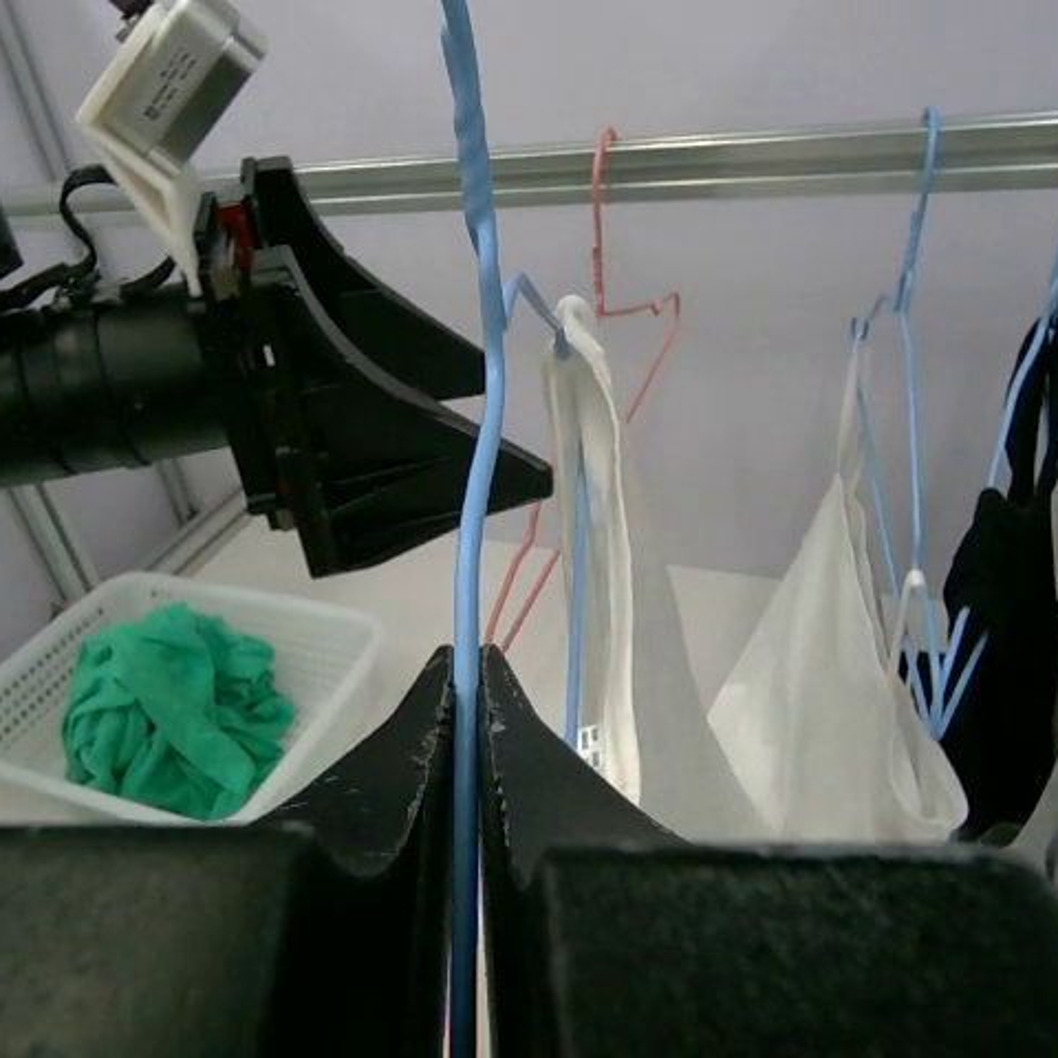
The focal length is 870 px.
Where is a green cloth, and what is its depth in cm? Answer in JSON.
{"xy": [175, 726], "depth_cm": 72.0}
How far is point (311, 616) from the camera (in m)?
0.83
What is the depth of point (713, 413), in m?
0.87
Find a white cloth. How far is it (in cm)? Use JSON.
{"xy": [836, 761], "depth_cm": 62.9}
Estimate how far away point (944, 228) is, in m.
0.69
